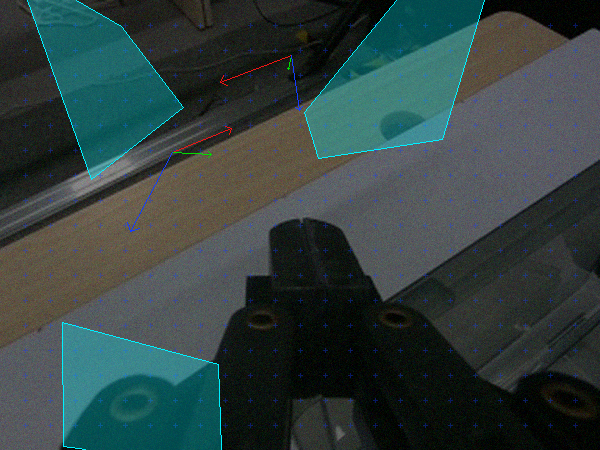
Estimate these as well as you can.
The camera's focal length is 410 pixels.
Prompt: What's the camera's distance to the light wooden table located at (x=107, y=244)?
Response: Approx. 31.7 cm.

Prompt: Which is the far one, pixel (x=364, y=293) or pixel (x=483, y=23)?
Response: Pixel (x=483, y=23).

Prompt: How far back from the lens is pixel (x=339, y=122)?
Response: Approx. 40.2 cm.

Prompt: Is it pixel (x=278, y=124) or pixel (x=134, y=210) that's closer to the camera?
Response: Pixel (x=134, y=210).

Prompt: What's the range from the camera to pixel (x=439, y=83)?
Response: Approx. 43.5 cm.

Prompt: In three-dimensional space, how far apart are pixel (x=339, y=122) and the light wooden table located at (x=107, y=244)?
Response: Approx. 24.2 cm.

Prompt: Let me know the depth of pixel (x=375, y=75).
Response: Approx. 44.3 cm.

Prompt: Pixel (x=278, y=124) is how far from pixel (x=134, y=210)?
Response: Approx. 16.1 cm.

